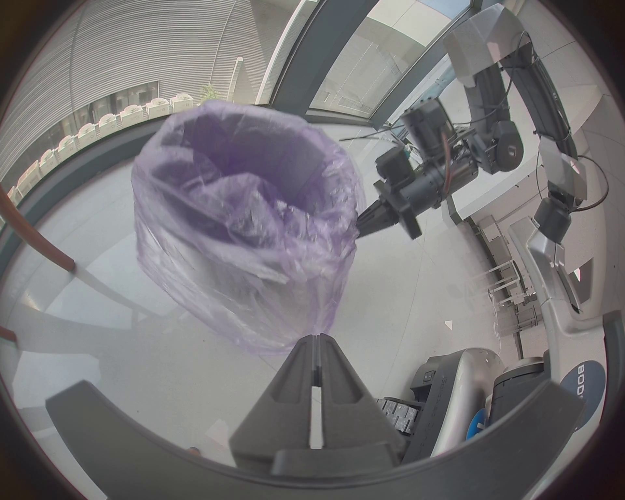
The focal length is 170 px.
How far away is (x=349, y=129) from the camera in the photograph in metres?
1.11

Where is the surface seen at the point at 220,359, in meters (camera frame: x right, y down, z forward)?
(-0.159, 0.191, 0.241)

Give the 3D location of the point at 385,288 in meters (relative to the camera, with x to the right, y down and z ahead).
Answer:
(0.234, 0.122, 0.509)

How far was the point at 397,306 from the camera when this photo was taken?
0.50 metres

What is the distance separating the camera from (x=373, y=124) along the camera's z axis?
157.5cm

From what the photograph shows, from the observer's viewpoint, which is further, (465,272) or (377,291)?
(465,272)

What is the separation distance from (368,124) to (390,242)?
5.135 feet

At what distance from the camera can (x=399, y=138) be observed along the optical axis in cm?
203.1

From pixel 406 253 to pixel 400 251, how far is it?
4.5 cm

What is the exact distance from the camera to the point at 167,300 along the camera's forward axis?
9.42 inches

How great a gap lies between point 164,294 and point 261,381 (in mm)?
235

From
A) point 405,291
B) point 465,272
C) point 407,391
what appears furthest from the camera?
point 465,272

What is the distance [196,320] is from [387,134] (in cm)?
259.6

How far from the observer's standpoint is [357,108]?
1.20 meters

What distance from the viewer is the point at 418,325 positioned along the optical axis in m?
0.51

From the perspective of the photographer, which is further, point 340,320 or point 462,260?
point 462,260

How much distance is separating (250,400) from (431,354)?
0.62m

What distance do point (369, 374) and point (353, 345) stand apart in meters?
0.09

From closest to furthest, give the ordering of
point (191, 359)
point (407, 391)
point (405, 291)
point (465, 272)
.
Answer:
point (191, 359)
point (407, 391)
point (405, 291)
point (465, 272)

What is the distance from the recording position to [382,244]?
604mm

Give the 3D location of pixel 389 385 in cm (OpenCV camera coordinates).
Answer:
(21.0, 36.8, 35.8)

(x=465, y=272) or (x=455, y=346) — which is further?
(x=465, y=272)

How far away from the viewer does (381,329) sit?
43.2 centimetres
